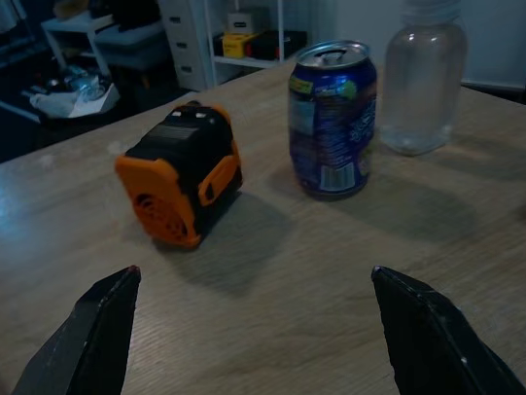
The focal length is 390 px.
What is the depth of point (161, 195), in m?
0.239
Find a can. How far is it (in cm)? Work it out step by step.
Location: (333, 119)
Endpoints: (332, 41), (332, 199)
Size in pixels = 199 − 41 = 158 px
Real size ≈ 11.0 cm
Distance from the camera = focal length × real size ÷ size in pixels = 390 × 11.0 ÷ 158 = 27.2 cm
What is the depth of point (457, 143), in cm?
32.0
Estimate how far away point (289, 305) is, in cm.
22.1
